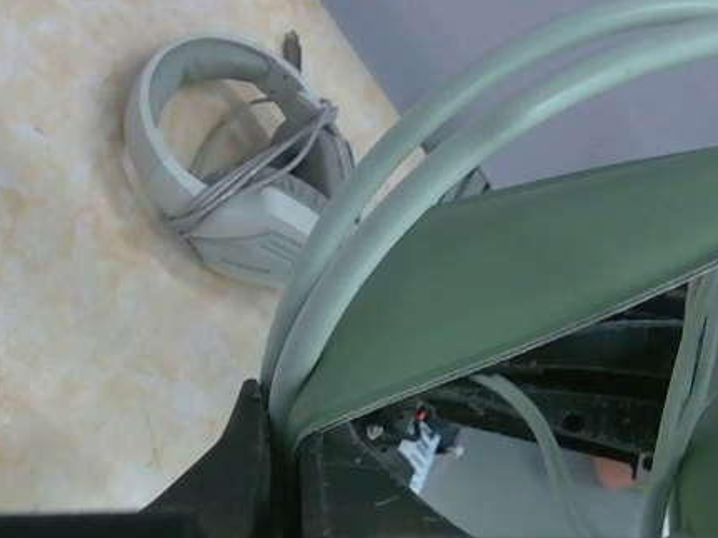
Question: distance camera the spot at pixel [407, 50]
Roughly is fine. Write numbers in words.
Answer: Eighty-three centimetres.

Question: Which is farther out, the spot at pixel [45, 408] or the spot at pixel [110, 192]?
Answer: The spot at pixel [110, 192].

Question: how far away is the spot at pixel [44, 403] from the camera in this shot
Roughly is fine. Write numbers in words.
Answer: Forty-two centimetres.

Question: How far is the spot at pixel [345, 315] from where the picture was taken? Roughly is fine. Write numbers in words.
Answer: Twelve centimetres.

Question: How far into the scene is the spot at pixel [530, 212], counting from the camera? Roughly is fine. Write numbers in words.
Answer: Thirteen centimetres.

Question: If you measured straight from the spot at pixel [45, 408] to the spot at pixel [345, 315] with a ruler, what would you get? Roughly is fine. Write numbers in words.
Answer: Thirty-seven centimetres.

